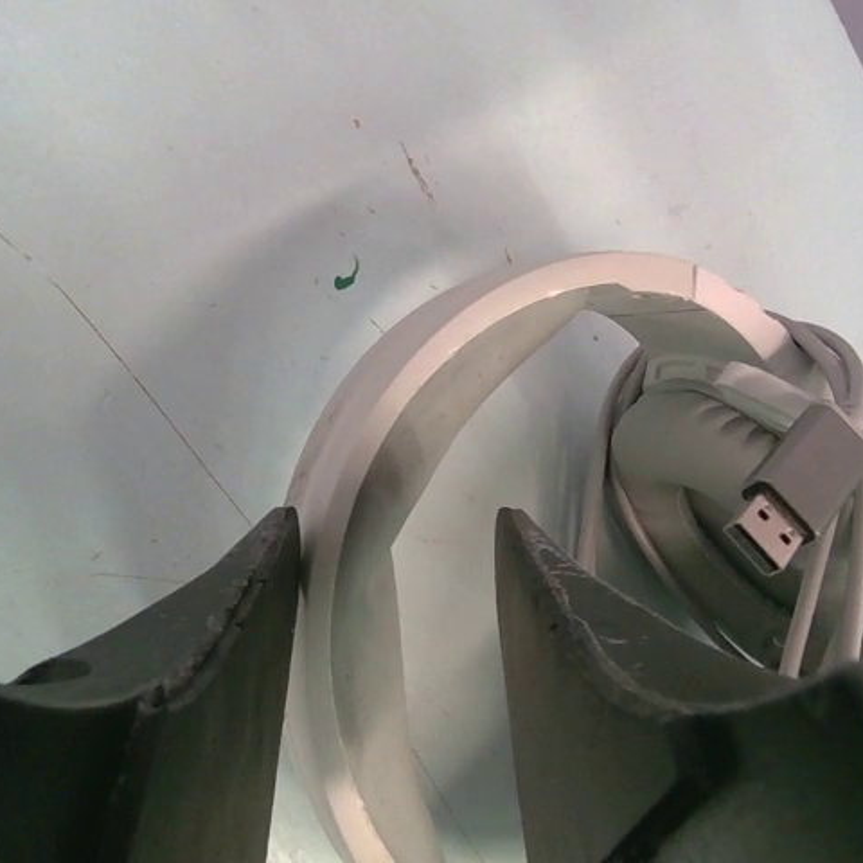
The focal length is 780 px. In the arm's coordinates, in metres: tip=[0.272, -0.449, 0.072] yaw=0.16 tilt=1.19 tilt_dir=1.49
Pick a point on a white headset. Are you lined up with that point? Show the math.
White headset: pixel (732, 367)
Going straight down, the gripper lands at: (379, 529)
Offset right in the picture ≈ 0.082 m
Offset up in the picture ≈ 0.040 m
Picture right, in the arm's axes = (cos(yaw), sin(yaw)) = (cos(0.16), sin(0.16)) = (0.987, 0.159)
Picture up, in the arm's axes = (-sin(yaw), cos(yaw)) = (-0.159, 0.987)
Move = offset right · picture right + offset up · picture up = 0.082 · (0.987, 0.159) + 0.040 · (-0.159, 0.987) = (0.075, 0.053) m
New position = tip + move = (0.272, -0.449) + (0.075, 0.053) = (0.347, -0.396) m
Distance to move = √(0.075² + 0.053²) = 0.092 m
Lined up (within 0.02 m)? 0.092 ≥ 0.02, so no
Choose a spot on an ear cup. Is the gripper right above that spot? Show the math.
Ear cup: pixel (689, 450)
Going straight down, the gripper lands at: (379, 529)
Offset right in the picture ≈ 0.087 m
Offset up in the picture ≈ 0.024 m
Picture right, in the arm's axes = (cos(yaw), sin(yaw)) = (cos(0.16), sin(0.16)) = (0.987, 0.159)
Picture up, in the arm's axes = (-sin(yaw), cos(yaw)) = (-0.159, 0.987)
Move = offset right · picture right + offset up · picture up = 0.087 · (0.987, 0.159) + 0.024 · (-0.159, 0.987) = (0.082, 0.038) m
New position = tip + move = (0.272, -0.449) + (0.082, 0.038) = (0.354, -0.411) m
Distance to move = √(0.082² + 0.038²) = 0.090 m
Lined up (within 0.02 m)? 0.090 ≥ 0.02, so no
